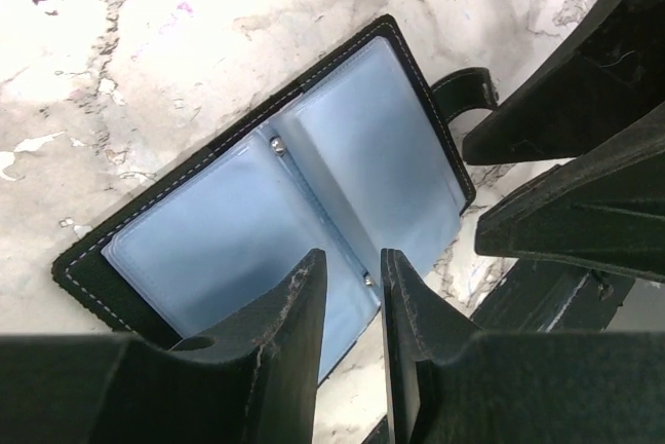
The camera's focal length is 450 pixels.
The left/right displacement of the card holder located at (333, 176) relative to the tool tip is 1cm to the left.
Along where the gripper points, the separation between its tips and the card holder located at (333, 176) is 4cm.
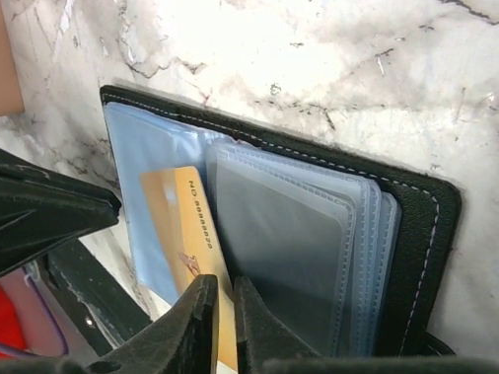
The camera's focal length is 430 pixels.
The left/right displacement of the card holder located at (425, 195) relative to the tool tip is 5cm to the right.
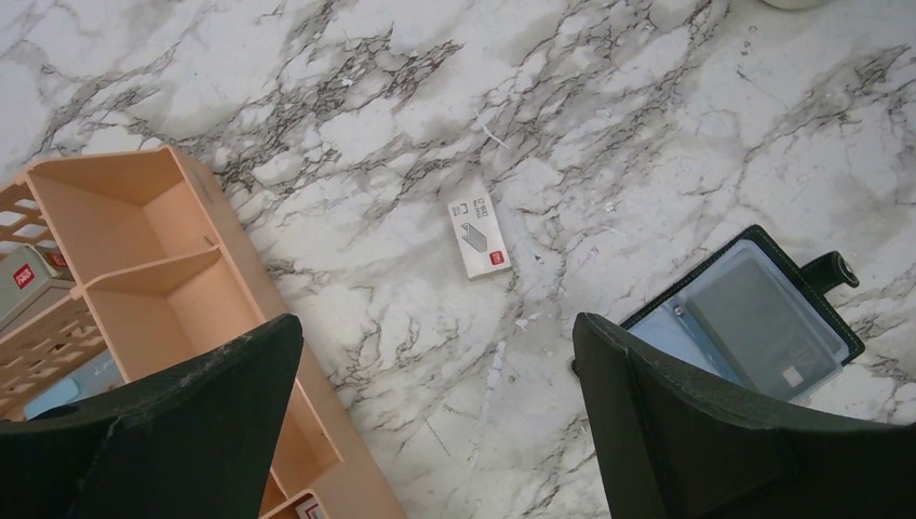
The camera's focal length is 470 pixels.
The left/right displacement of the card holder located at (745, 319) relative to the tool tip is 19cm to the right.
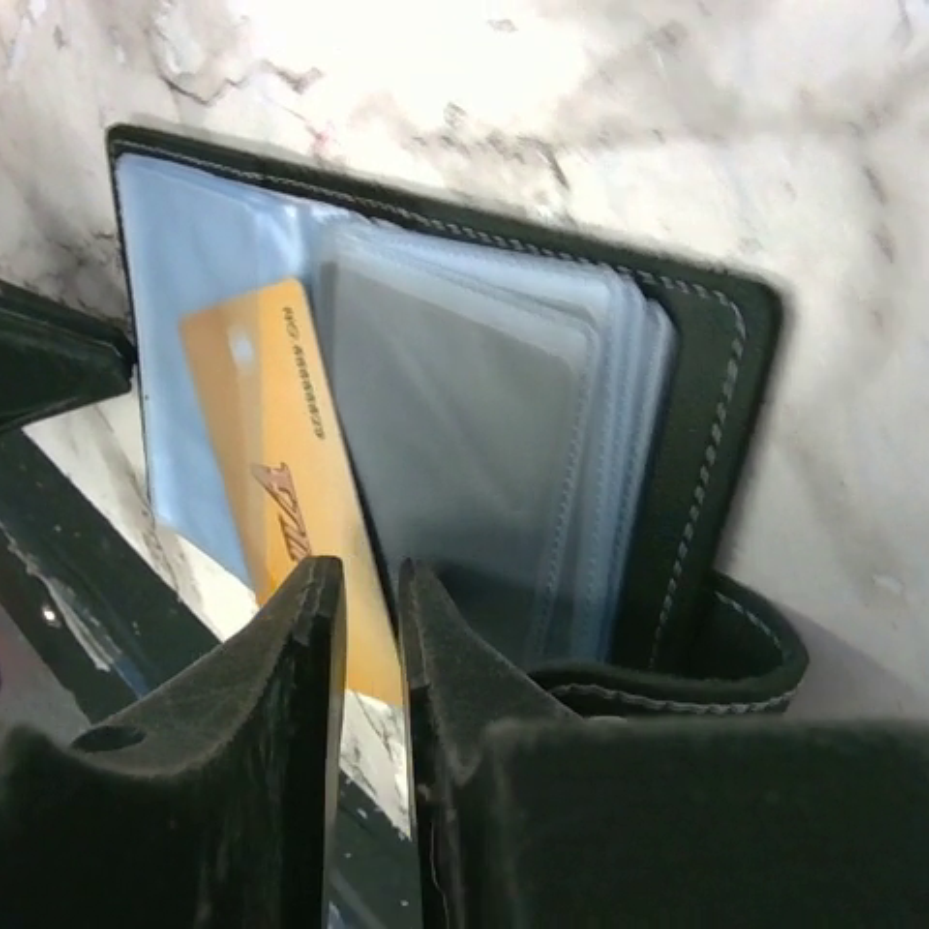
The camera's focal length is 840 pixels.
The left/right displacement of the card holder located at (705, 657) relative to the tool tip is 5cm to the right.
